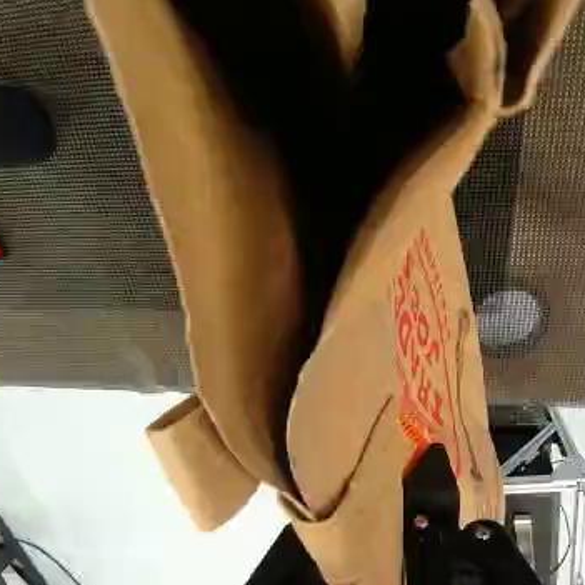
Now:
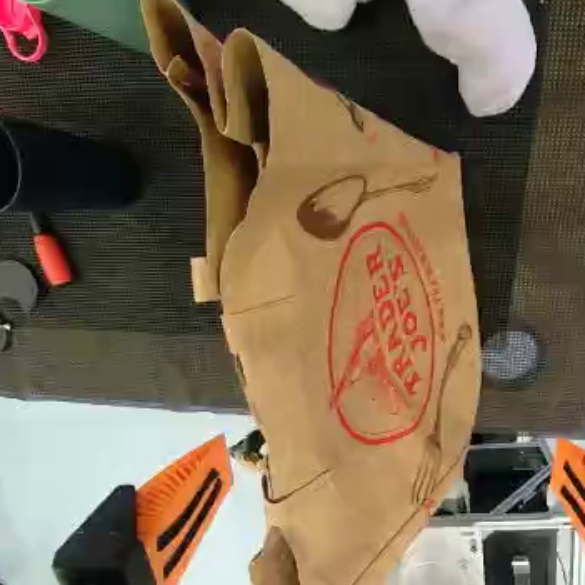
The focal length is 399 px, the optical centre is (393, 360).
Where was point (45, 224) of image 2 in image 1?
out of view
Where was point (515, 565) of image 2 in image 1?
[517, 524]
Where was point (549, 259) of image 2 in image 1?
[554, 200]
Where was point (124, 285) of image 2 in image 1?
[59, 257]
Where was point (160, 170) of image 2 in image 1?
[74, 113]
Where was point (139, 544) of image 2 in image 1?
moved
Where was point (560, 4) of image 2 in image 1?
out of view
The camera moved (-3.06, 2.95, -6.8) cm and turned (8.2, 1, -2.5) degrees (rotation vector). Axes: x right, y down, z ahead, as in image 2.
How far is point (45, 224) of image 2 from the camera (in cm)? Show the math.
In image 1: out of view, so can't triangulate
Depth ≈ 51.8 cm
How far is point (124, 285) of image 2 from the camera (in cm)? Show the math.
In image 1: (59, 257)
Lens distortion: small
With the camera's turn undone = (59, 257) rotated by (-8.2, -1, 2.5) degrees = (60, 301)
Shift in x = 60 - 124 = -64 px
Pixels from centre = 60 - 393 = -333 px
Depth = (focal length * move right - pixels from centre * move ahead) / shift = (399 * (-3.06) - (-333) * (-6.8)) / (-64) = (-1220.94 - 2264.4) / (-64) = -3485.34 / (-64) = 54.5 cm
